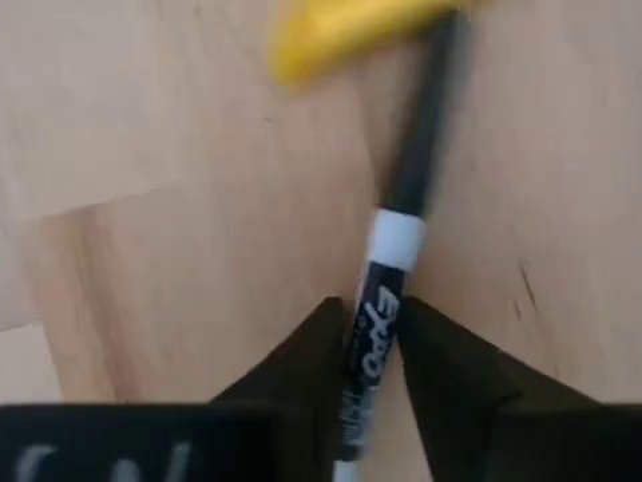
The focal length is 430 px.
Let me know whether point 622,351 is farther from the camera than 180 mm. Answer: No
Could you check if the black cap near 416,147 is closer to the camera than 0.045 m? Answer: No
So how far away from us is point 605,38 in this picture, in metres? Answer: The camera is 0.083 m from point 605,38.
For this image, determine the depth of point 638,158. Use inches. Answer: Its depth is about 3.4 in.
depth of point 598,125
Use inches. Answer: Estimated at 3.4 in.
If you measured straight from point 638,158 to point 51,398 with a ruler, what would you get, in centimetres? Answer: Estimated: 13.5 cm.
